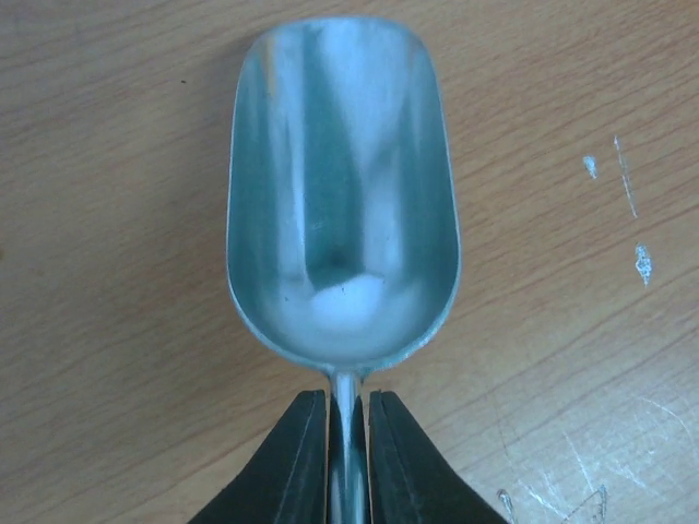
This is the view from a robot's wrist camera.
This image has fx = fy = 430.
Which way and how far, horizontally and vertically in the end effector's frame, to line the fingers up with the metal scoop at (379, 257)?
Right: 0.9 centimetres and up: 2.3 centimetres.

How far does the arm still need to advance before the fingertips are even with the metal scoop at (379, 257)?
Approximately 3.7 centimetres.

